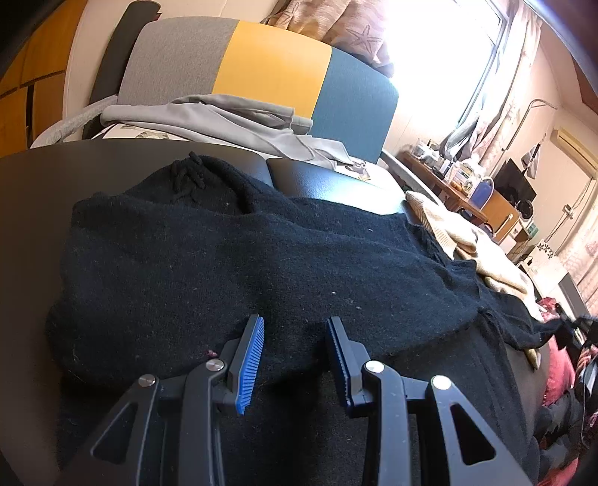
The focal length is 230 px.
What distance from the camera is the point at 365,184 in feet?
1.29

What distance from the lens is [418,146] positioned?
112.3 cm

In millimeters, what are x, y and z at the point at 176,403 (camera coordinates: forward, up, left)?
(63, -51, 42)

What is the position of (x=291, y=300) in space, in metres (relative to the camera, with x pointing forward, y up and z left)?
(0.130, -0.022, 0.001)

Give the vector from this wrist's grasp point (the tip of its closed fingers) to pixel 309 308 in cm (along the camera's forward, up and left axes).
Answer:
(0.0, 0.8, -0.9)

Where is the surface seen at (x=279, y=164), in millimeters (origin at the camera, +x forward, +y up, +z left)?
(330, 148, 22)

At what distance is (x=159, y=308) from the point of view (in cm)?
10.2

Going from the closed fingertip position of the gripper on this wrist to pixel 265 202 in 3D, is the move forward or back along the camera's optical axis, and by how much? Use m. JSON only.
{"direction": "forward", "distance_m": 0.053}

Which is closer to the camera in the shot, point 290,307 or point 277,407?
point 277,407

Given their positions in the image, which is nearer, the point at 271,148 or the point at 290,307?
the point at 290,307

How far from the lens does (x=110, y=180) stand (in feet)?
0.58

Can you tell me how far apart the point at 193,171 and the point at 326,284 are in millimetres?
147

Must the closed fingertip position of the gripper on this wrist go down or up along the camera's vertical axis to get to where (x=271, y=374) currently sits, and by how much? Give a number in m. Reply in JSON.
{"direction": "down", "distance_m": 0.021}

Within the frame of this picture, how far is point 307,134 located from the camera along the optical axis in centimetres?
75.0

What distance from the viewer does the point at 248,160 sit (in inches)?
11.89

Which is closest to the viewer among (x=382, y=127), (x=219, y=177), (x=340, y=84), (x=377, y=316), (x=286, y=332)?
(x=286, y=332)

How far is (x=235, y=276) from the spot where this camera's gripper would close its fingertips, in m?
0.04

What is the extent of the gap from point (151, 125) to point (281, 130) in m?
0.41

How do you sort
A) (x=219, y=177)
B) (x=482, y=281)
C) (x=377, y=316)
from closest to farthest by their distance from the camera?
(x=377, y=316) < (x=219, y=177) < (x=482, y=281)

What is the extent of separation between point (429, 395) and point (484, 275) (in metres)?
0.44

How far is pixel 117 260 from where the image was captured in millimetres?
107

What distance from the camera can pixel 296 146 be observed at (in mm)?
631

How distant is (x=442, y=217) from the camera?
39.9cm

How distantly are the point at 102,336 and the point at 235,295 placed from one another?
0.08 metres

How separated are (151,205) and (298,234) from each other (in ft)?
0.37

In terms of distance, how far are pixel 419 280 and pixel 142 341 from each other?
0.22m
